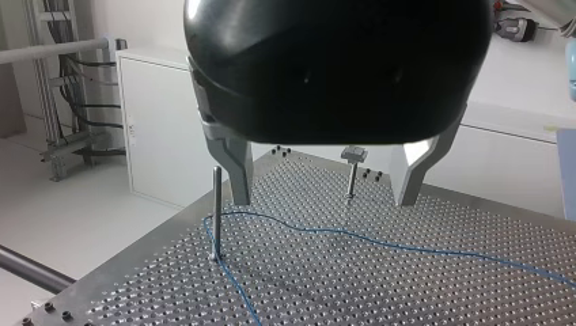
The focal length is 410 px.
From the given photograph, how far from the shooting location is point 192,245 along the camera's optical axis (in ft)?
2.196

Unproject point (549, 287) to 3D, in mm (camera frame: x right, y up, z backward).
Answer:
(407, -177, -656)

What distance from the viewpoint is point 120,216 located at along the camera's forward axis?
1917 millimetres

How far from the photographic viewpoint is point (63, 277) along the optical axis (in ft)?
2.011

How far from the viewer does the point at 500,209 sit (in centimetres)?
87.6

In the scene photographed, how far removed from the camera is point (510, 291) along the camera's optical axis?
63.8cm

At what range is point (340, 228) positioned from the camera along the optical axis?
2.475 feet

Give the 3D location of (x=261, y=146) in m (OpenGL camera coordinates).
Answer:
(-0.126, 0.121, -1.658)

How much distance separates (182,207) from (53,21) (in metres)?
1.046

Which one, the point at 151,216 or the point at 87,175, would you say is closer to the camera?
the point at 151,216

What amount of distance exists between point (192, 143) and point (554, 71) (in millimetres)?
1384

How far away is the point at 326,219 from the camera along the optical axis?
0.780 metres

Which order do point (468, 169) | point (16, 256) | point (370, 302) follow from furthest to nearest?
point (468, 169)
point (16, 256)
point (370, 302)

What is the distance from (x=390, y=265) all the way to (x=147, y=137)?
1.514 metres

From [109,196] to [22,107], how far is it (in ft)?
3.470

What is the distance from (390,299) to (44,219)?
1778 millimetres

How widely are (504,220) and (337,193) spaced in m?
0.339

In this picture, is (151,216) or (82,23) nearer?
(151,216)

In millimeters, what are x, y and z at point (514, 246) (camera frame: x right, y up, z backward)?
(402, -128, -753)

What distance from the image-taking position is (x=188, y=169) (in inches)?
73.61

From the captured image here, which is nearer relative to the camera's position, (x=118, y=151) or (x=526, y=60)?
(x=526, y=60)

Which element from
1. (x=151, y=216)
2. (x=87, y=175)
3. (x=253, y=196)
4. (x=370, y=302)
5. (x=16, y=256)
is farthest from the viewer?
(x=87, y=175)

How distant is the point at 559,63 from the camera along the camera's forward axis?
4.396 ft
